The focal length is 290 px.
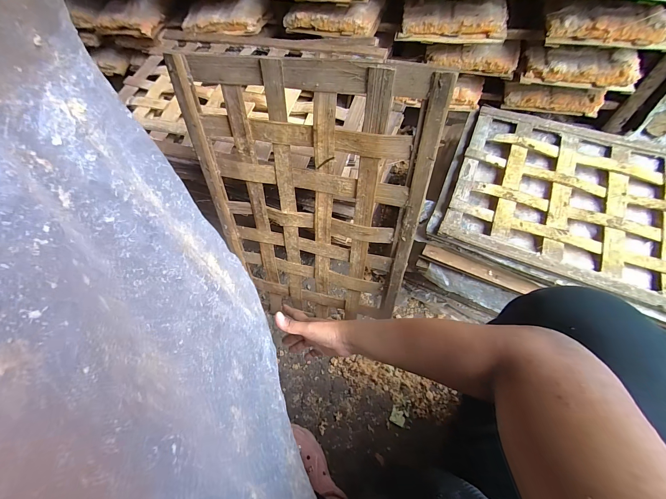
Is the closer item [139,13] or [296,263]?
[296,263]

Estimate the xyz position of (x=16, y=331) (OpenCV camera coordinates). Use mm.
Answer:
(-145, 38, 131)

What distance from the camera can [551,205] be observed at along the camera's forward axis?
536 millimetres

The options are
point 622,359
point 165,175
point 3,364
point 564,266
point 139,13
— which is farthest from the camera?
point 139,13

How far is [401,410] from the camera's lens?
0.610m

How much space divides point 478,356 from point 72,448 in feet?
0.973

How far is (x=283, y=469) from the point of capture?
318mm

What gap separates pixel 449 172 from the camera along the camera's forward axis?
591 mm

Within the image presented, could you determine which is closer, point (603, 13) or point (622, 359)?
point (622, 359)

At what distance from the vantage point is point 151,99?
58.4 centimetres

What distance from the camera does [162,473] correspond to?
176mm

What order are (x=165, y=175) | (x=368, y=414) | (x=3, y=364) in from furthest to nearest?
(x=368, y=414)
(x=165, y=175)
(x=3, y=364)

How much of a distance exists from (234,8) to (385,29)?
1.261 ft

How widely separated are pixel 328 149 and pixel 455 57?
0.568 meters

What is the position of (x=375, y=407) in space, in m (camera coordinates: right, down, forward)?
(0.092, 0.341, 0.619)

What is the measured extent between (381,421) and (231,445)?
17.33 inches

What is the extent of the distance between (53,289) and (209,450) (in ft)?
0.535

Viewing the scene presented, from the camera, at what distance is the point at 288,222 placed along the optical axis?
0.492 m

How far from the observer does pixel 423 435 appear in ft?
1.919

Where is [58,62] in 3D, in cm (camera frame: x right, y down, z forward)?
(-16.0, -10.9, 16.7)

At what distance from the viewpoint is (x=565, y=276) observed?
46.9 cm

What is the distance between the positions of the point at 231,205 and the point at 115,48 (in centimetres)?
91.4
